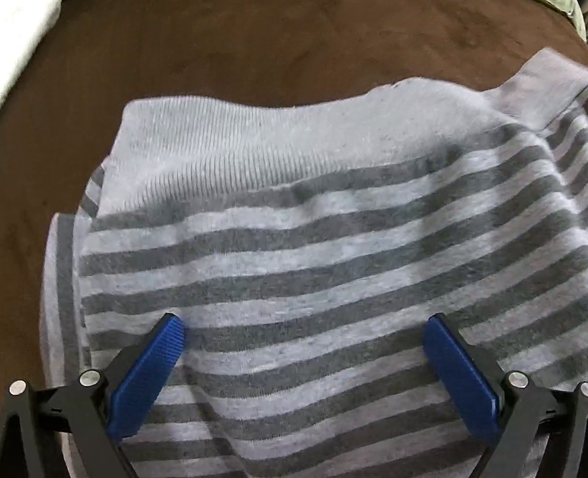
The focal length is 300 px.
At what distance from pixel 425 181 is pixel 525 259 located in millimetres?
63

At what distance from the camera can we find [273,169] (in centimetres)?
12.4

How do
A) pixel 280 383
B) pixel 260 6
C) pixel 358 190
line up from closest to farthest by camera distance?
pixel 280 383 < pixel 358 190 < pixel 260 6

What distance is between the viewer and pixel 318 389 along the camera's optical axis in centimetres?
10.1

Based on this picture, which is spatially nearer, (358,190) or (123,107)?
(358,190)

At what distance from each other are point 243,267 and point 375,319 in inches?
2.15

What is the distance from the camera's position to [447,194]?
4.82 inches

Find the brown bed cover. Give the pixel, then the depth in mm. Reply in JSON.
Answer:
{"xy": [297, 24], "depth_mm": 218}

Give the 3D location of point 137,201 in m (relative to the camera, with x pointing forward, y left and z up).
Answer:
(0.119, 0.070, 0.017)

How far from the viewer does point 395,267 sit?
0.382 feet

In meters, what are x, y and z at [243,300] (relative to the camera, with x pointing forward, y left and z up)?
(0.107, 0.019, -0.023)

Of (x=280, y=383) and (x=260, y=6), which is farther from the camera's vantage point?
(x=260, y=6)

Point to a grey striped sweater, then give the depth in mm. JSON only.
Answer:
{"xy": [335, 253], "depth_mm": 116}

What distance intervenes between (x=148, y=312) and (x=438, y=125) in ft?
0.527

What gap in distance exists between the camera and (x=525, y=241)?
11.0 centimetres

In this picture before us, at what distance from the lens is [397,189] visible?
126 mm

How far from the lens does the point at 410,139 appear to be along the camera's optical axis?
0.129 metres

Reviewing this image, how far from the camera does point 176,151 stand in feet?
0.416
